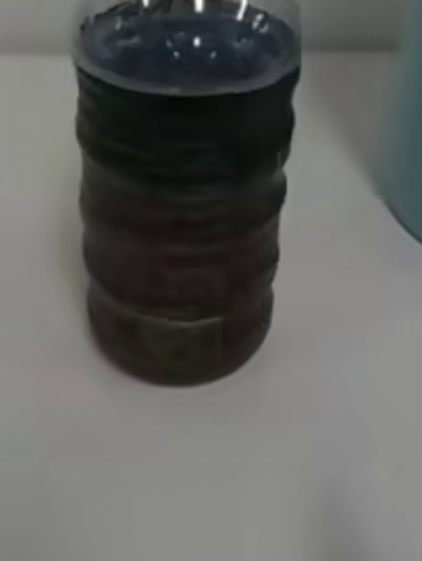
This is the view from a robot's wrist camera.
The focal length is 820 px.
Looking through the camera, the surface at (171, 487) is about 26 centimeters away.
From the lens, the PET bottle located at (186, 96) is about 22 centimeters away.
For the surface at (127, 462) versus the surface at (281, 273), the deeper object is the surface at (281, 273).
